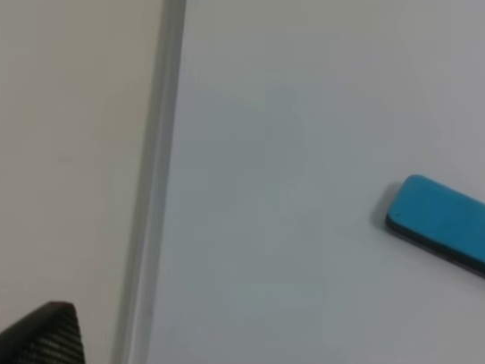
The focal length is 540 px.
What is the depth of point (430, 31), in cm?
53.8
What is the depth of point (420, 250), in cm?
42.0
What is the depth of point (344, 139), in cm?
48.2
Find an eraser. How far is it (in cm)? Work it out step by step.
Pixel: (467, 232)
Endpoints: (454, 263), (480, 202)
Apparent span = sqrt((480 - 454)^2 + (263 - 202)^2) = 66 px
True span ≈ 5.0 cm
Depth = focal length * true span / apparent span = 540 * 5.0 / 66 = 40.9 cm
